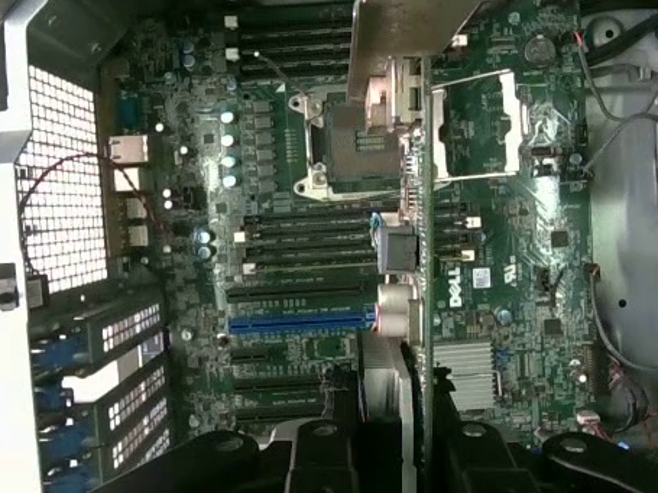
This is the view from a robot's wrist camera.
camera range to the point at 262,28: 36 centimetres
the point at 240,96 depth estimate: 37 centimetres
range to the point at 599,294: 38 centimetres
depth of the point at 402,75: 13 centimetres
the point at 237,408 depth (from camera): 38 centimetres
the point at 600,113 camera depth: 36 centimetres
